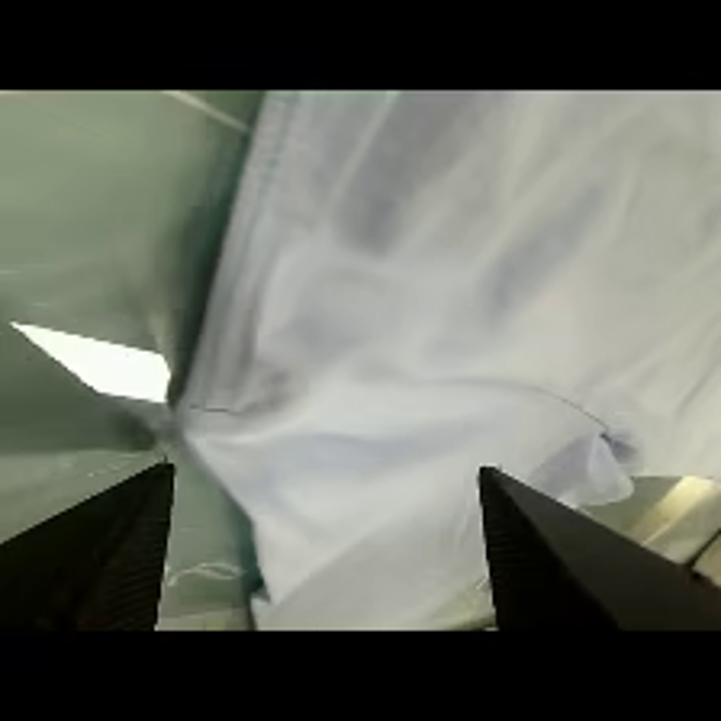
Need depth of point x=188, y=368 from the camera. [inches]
6.7 in
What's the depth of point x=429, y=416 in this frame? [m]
0.248 m
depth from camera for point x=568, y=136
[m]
0.196 m
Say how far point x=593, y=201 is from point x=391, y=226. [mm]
77 mm
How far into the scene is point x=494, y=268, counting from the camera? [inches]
8.5 in
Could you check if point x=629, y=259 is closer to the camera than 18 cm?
no
